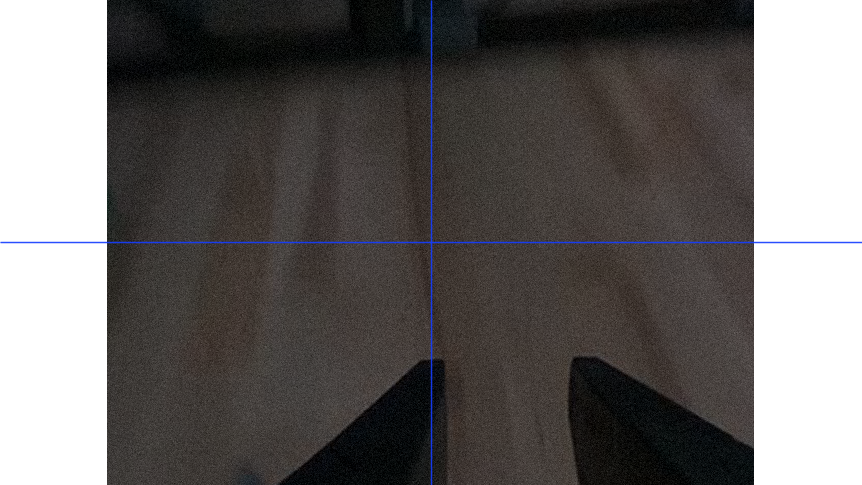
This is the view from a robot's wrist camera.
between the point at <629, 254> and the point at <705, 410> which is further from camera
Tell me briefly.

Probably the point at <629, 254>.

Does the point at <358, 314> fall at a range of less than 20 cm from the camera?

nope

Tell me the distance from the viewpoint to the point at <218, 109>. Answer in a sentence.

It's about 57.7 cm away.

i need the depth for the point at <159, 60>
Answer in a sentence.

I'd estimate 61.6 cm.

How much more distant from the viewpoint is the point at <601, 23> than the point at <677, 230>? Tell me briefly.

20.4 cm more distance.

